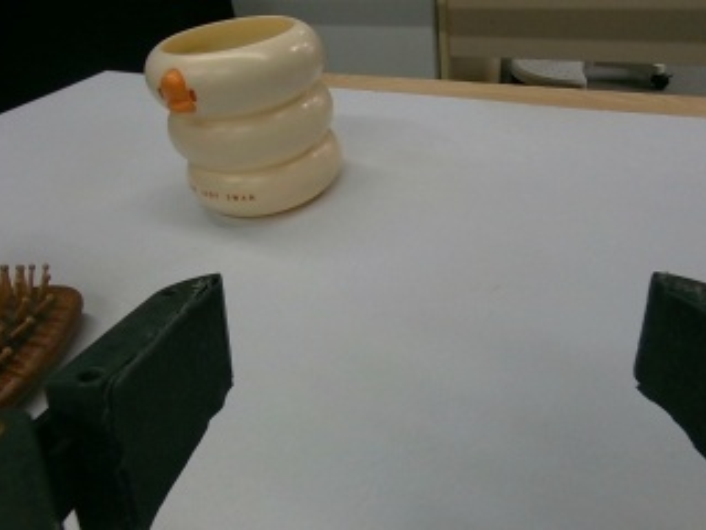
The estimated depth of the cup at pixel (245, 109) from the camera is 0.26 m.
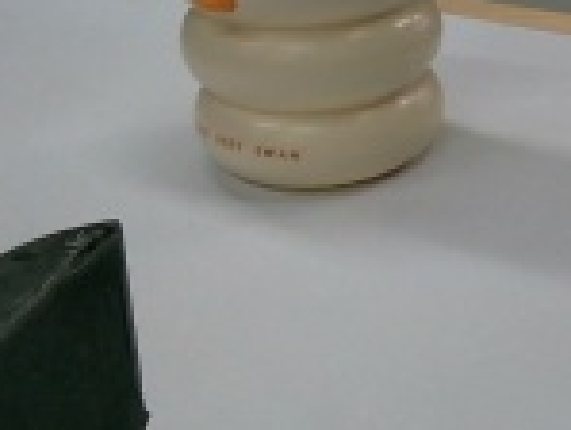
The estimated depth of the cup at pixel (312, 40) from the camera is 0.30 m.
